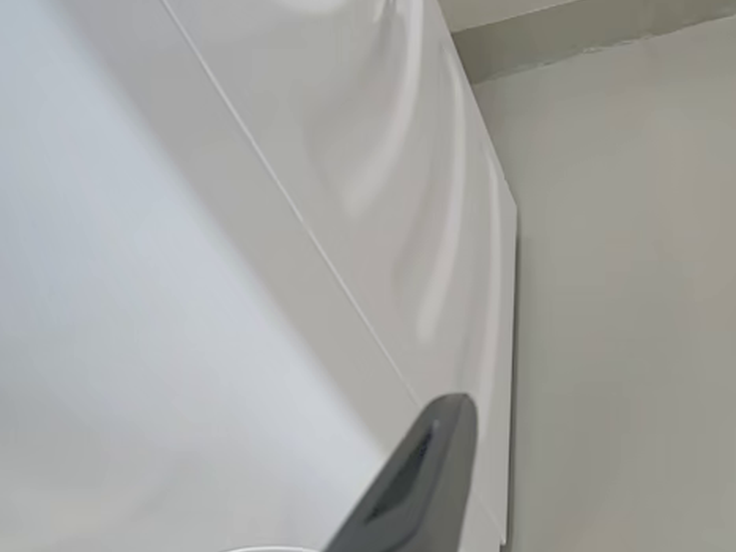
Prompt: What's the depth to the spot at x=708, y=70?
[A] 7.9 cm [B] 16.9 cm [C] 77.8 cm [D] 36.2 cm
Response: [C]

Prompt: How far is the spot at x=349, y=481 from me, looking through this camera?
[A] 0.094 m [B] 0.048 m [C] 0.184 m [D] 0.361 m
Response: [D]

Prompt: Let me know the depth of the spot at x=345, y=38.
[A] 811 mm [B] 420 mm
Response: [B]

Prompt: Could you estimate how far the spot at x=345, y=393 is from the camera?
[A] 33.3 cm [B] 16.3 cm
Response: [A]

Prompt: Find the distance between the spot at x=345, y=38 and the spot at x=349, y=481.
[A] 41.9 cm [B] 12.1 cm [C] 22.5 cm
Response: [C]

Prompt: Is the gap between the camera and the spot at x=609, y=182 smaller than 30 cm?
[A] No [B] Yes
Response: [A]

